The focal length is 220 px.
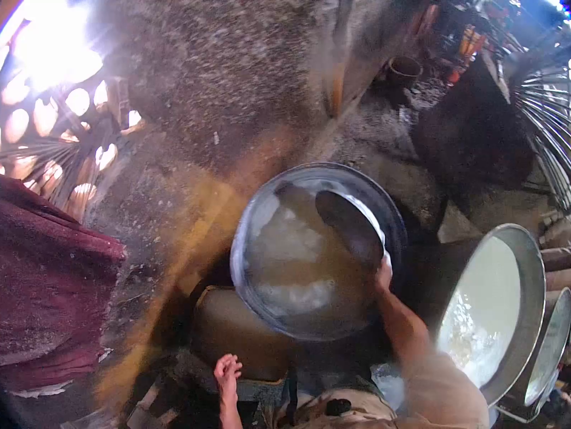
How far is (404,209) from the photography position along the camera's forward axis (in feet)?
4.320

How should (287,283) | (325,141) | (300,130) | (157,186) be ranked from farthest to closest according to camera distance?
(325,141)
(300,130)
(287,283)
(157,186)

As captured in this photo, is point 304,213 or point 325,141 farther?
point 325,141

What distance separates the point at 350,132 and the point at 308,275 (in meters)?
1.045

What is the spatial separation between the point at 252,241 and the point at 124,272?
1.601 ft

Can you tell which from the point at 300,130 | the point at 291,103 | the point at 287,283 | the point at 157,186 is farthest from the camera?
the point at 300,130

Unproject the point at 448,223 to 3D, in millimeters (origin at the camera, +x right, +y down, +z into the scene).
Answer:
(1048, 55, 1135)

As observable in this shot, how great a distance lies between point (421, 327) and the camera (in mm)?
338

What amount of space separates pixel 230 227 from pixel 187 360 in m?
0.951

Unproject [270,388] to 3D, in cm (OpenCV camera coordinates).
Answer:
(-10.4, 102.5, 99.8)

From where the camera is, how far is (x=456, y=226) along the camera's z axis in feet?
3.564

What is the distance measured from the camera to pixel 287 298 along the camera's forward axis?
2.573ft

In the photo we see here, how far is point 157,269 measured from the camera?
24.83 inches

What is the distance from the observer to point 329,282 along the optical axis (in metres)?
0.736

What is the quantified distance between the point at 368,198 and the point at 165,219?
0.685 meters

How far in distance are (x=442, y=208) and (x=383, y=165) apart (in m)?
0.507

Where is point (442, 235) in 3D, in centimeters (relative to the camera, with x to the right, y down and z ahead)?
(100.2, 13.5, 114.4)

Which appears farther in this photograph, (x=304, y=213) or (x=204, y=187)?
(x=304, y=213)

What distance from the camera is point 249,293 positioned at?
28.78 inches

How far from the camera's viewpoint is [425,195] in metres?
1.256

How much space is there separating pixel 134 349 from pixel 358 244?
1144mm

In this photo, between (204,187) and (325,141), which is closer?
(204,187)

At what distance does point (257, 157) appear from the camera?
784mm
